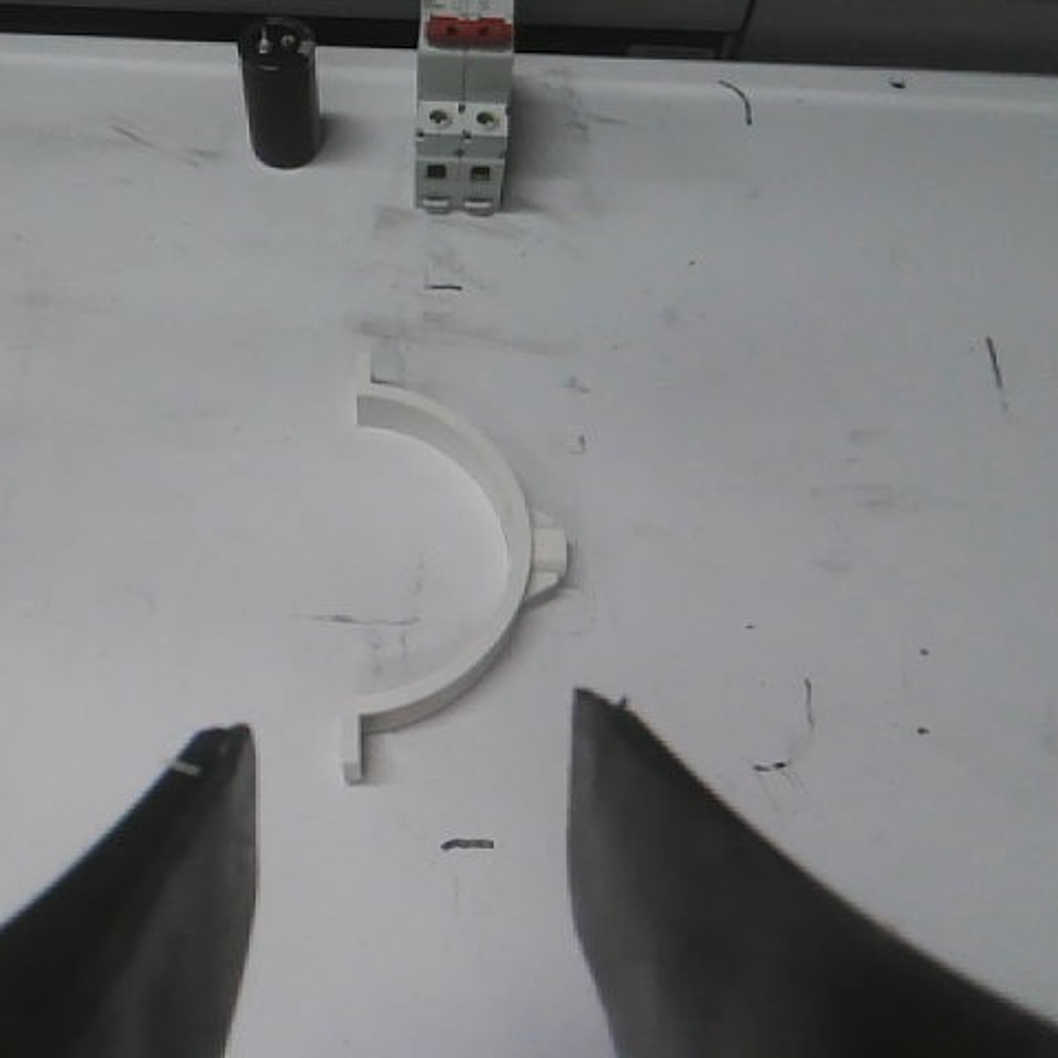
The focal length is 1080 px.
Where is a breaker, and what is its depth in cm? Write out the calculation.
Location: (452, 82)
Opposite edges: (417, 103), (507, 108)
Apparent size = sqrt((507 - 417)**2 + (108 - 103)**2) = 90 px
Real size ~ 3.5 cm
Depth = focal length * real size / apparent size = 1080 * 3.5 / 90 = 42.0 cm
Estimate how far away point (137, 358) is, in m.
0.42
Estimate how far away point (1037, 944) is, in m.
0.32
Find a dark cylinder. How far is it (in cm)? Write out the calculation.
Location: (276, 49)
Opposite edges: (246, 95), (316, 90)
Apparent size = sqrt((316 - 246)**2 + (95 - 90)**2) = 70 px
Real size ~ 2.8 cm
Depth = focal length * real size / apparent size = 1080 * 2.8 / 70 = 43.2 cm
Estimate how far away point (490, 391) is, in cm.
41.1
